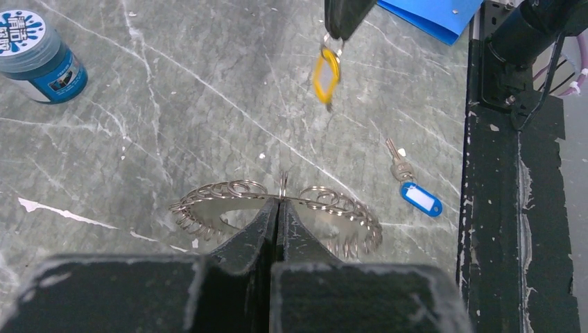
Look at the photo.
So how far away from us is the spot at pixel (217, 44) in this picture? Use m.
0.382 m.

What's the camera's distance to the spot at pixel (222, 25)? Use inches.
15.6 in.

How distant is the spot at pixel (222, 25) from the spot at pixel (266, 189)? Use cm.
23.8 cm.

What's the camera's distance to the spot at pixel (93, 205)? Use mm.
290 mm.

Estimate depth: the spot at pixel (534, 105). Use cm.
37.9 cm.

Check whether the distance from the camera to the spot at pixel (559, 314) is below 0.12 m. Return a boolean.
False

